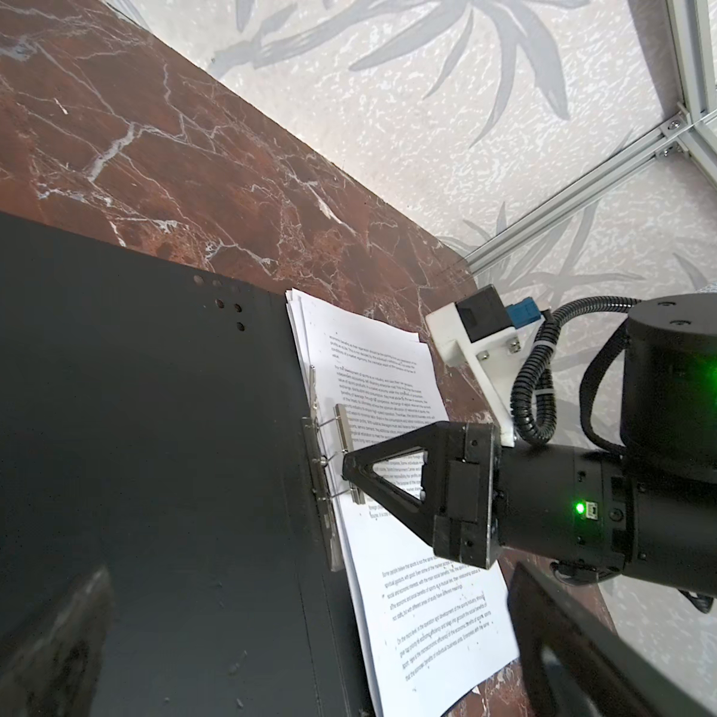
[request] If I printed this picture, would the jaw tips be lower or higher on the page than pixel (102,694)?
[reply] The jaw tips are higher in the picture.
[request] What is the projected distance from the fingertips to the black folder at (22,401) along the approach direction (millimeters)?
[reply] The black folder at (22,401): 99 millimeters.
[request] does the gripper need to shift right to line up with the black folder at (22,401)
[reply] No.
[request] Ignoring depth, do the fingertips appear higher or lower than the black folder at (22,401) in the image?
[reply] The fingertips are lower in the image.
